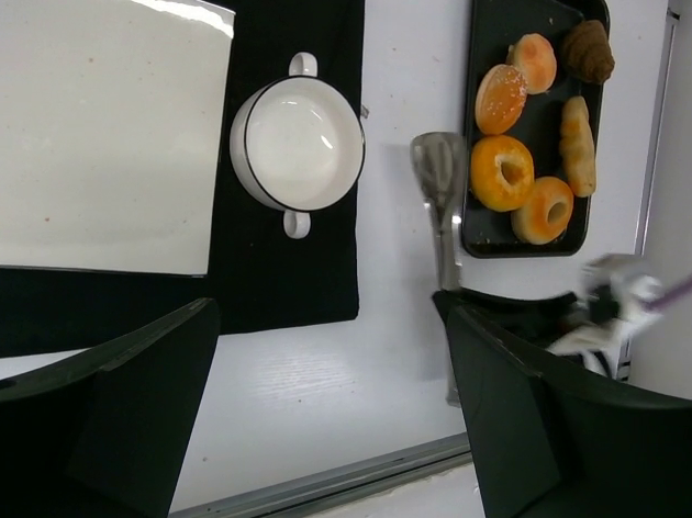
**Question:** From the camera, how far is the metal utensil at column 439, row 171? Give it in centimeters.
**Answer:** Approx. 41.3 cm

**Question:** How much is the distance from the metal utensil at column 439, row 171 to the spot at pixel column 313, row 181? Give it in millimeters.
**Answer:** Approx. 123 mm

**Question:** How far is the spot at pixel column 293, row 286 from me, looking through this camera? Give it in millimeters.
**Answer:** Approx. 404 mm

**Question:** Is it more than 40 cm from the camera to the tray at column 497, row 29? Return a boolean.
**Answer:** True

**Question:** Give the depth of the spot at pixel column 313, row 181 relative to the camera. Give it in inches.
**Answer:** Approx. 15.1 in

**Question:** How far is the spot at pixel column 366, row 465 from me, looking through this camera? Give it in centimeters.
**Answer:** Approx. 49.3 cm

